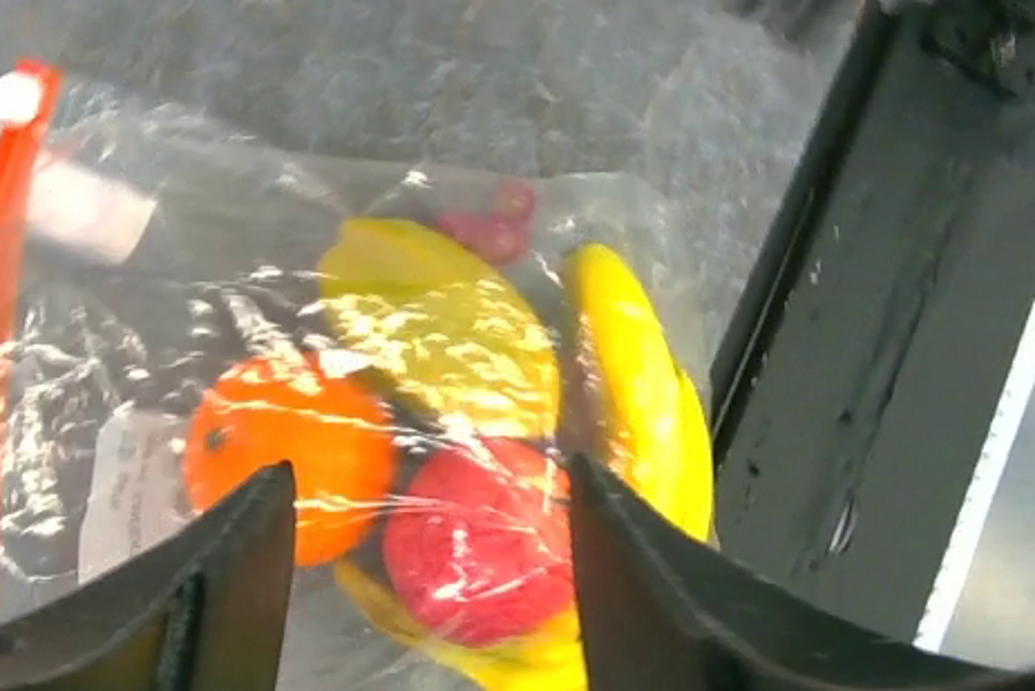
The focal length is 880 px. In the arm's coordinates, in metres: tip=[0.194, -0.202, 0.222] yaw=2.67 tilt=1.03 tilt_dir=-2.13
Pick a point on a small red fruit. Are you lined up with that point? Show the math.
Small red fruit: at (479, 535)
Spot straight below the gripper: (380, 490)
Gap right in the picture ≈ 0.030 m
Gap up in the picture ≈ -0.014 m
Picture right, in the arm's axes = (cos(yaw), sin(yaw)) = (cos(2.67), sin(2.67)) = (-0.891, 0.454)
Picture up, in the arm's axes = (-sin(yaw), cos(yaw)) = (-0.454, -0.891)
Move = gap right × picture right + gap up × picture up = 0.030 × (-0.891, 0.454) + (-0.014) × (-0.454, -0.891) = (-0.020, 0.026) m
New position = tip + move = (0.194, -0.202) + (-0.020, 0.026) = (0.174, -0.176) m
Length of the move = √((-0.020)² + 0.026²) = 0.033 m
Lined up (within 0.02 m)? 0.033 ≥ 0.02, so no
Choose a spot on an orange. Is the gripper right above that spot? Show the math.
Orange: at (276, 408)
Spot straight below the gripper: (380, 490)
Gap right in the picture ≈ -0.034 m
Gap up in the picture ≈ 0.027 m
Picture right, in the arm's axes = (cos(yaw), sin(yaw)) = (cos(2.67), sin(2.67)) = (-0.891, 0.454)
Picture up, in the arm's axes = (-sin(yaw), cos(yaw)) = (-0.454, -0.891)
Move = gap right × picture right + gap up × picture up = -0.034 × (-0.891, 0.454) + 0.027 × (-0.454, -0.891) = (0.018, -0.039) m
New position = tip + move = (0.194, -0.202) + (0.018, -0.039) = (0.212, -0.241) m
Length of the move = √(0.018² + (-0.039)²) = 0.043 m
Lined up (within 0.02 m)? 0.043 ≥ 0.02, so no
